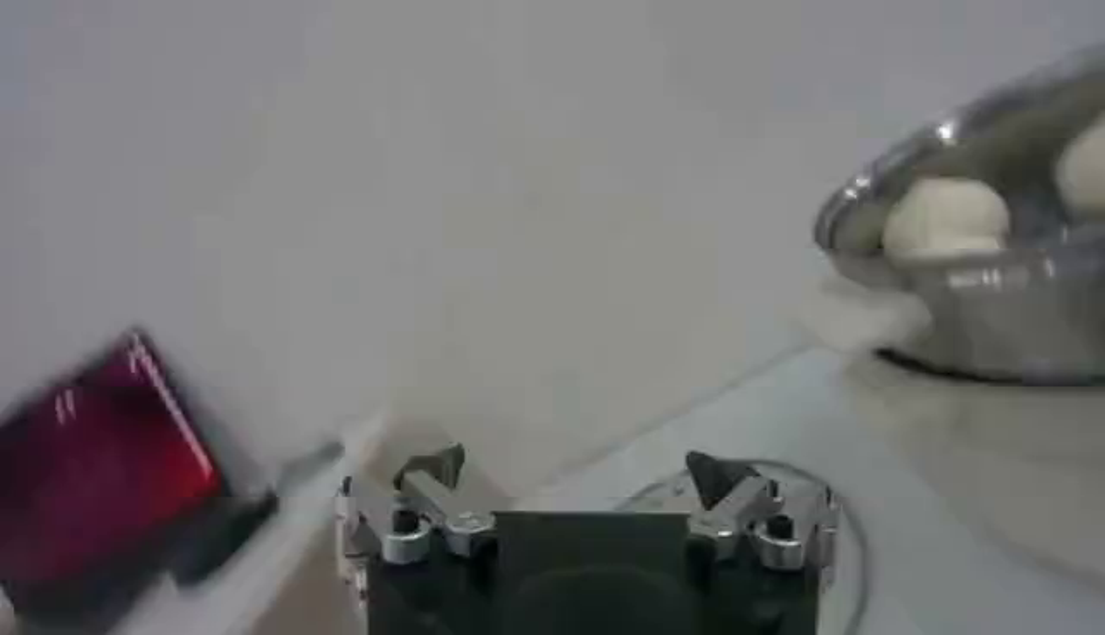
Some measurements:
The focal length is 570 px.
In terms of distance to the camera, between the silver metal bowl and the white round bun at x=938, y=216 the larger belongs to the white round bun.
